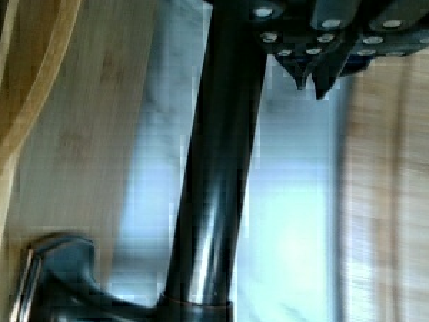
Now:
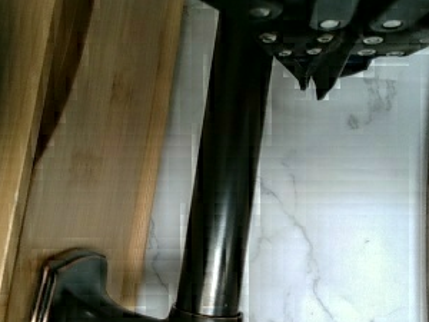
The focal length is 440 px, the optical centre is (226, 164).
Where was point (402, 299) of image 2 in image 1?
[311, 284]
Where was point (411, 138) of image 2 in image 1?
[326, 127]
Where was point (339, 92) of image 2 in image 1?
hidden
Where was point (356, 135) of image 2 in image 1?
[274, 123]
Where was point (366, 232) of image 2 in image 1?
[280, 218]
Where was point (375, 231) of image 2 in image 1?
[288, 217]
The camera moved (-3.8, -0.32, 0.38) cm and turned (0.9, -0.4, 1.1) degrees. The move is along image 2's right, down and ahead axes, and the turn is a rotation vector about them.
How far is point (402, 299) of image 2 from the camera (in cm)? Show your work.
Same point in image 1: (311, 284)
Lens distortion: small
Without the rotation = (311, 284) rotated by (-0.9, 0.4, -1.1) degrees = (317, 290)
Parallax in x = 317 - 402 = -85 px
Pixels from centre = 317 - 226 = 91 px
Depth = (focal length × move right - pixels from centre × move ahead) / parallax = (440 × (-3.8) - 91 × 0.38) / (-85) = (-1672 - 34.58) / (-85) = -1706.58 / (-85) = 20.1 cm
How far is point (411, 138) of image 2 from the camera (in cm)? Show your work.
Same point in image 1: (326, 127)
Lens distortion: small
Without the rotation = (326, 127) rotated by (-0.9, 0.4, -1.1) degrees = (328, 132)
Parallax in x = 328 - 411 = -83 px
Pixels from centre = 328 - 226 = 102 px
Depth = (focal length × move right - pixels from centre × move ahead) / parallax = (440 × (-3.8) - 102 × 0.38) / (-83) = (-1672 - 38.76) / (-83) = -1710.76 / (-83) = 20.6 cm
